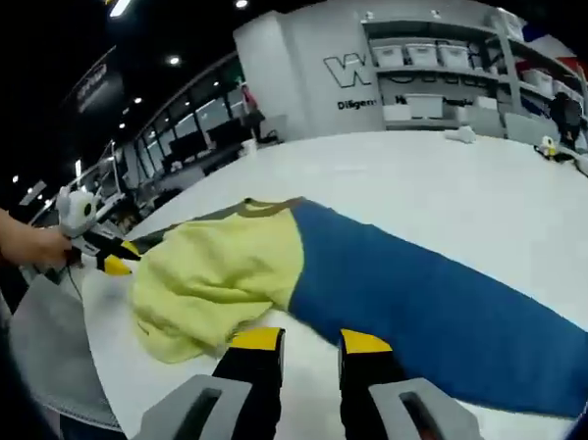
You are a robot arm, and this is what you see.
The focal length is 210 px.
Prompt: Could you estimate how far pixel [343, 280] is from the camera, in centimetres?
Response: 17.7 cm.

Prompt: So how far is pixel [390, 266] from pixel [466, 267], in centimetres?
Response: 8.1 cm.

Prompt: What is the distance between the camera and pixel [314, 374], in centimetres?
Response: 11.3 cm.

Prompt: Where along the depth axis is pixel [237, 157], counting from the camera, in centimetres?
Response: 260.2 cm.

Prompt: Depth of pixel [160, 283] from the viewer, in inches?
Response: 7.8 in.

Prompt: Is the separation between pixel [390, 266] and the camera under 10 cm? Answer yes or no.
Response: No.

